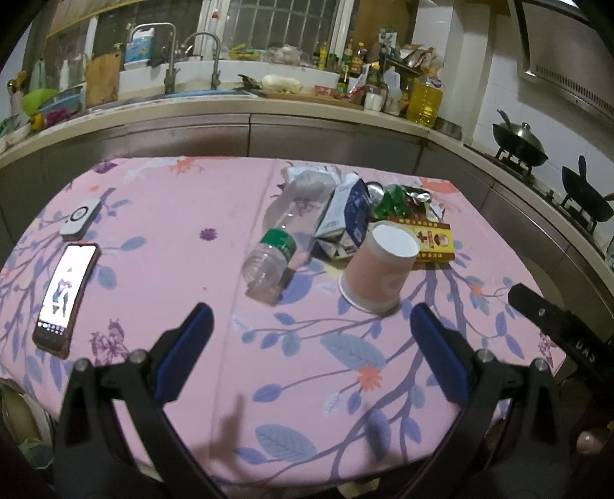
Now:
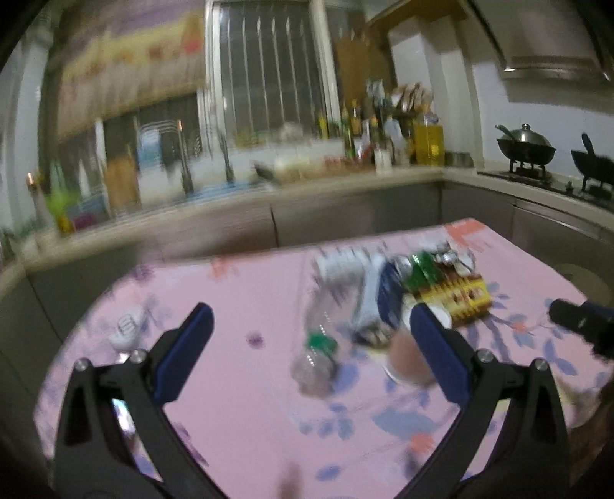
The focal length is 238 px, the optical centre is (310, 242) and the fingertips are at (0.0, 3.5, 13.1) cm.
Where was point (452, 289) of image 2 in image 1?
[419, 227]
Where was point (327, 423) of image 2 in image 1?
[271, 334]
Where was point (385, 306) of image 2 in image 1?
[351, 219]
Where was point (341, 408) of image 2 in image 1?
[288, 320]
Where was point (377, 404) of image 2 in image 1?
[327, 323]
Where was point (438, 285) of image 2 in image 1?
[406, 220]
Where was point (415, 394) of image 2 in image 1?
[368, 321]
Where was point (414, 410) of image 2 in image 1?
[364, 337]
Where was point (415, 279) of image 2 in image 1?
[384, 208]
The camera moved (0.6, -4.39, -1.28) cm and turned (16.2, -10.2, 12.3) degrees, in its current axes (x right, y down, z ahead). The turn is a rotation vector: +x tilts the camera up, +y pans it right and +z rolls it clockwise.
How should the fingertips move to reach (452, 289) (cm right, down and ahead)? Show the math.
Same point in image 1: (419, 227)
Lens distortion: too large to triangulate
Depth: about 29.3 cm
Right of the camera: about 20.4 cm
Down from the camera: about 6.7 cm
Offset = (right, down, depth) - fingertips = (20.4, 6.7, 29.3) - (0.0, 3.5, 13.1) = (20.4, 3.2, 16.2) cm
Between the fingers? no
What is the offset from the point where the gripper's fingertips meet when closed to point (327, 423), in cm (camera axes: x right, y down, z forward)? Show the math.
Same point in image 1: (271, 334)
Lens distortion: too large to triangulate
Depth: about 19.6 cm
Right of the camera: about 1.7 cm
Down from the camera: about 19.0 cm
Offset = (right, down, depth) - fingertips = (1.7, 19.0, 19.6) - (0.0, 3.5, 13.1) = (1.7, 15.5, 6.5) cm
Between the fingers? no
